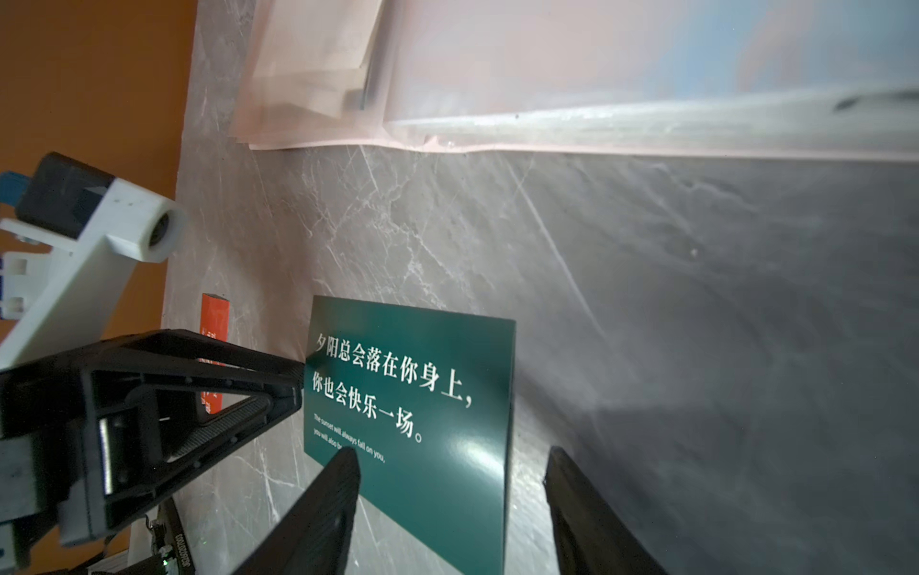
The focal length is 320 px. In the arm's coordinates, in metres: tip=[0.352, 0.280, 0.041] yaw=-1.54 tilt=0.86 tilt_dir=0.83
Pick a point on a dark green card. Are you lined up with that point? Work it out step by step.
Dark green card: pixel (407, 394)
Going straight down, the gripper lands at: (502, 436)
Gap right in the picture ≈ -0.050 m
Gap up in the picture ≈ 0.007 m
Picture right, in the arm's axes = (cos(yaw), sin(yaw)) = (cos(-1.54), sin(-1.54)) = (0.031, -1.000)
Picture up, in the arm's axes = (-sin(yaw), cos(yaw)) = (1.000, 0.031)
Move = gap right × picture right + gap up × picture up = -0.050 × (0.031, -1.000) + 0.007 × (1.000, 0.031) = (0.005, 0.050) m
Target = tip + move = (0.352, 0.280) + (0.005, 0.050) = (0.357, 0.330) m
Length of the move = √(0.005² + 0.050²) = 0.050 m
Lined up (within 0.02 m)? 0.050 ≥ 0.02, so no
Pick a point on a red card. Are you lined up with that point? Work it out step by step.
Red card: pixel (215, 306)
Going straight down, the gripper lands at: (502, 436)
Gap right in the picture ≈ -0.331 m
Gap up in the picture ≈ 0.045 m
Picture right, in the arm's axes = (cos(yaw), sin(yaw)) = (cos(-1.54), sin(-1.54)) = (0.031, -1.000)
Picture up, in the arm's axes = (-sin(yaw), cos(yaw)) = (1.000, 0.031)
Move = gap right × picture right + gap up × picture up = -0.331 × (0.031, -1.000) + 0.045 × (1.000, 0.031) = (0.035, 0.332) m
Target = tip + move = (0.352, 0.280) + (0.035, 0.332) = (0.387, 0.612) m
Length of the move = √(0.035² + 0.332²) = 0.334 m
Lined up (within 0.02 m)? 0.334 ≥ 0.02, so no
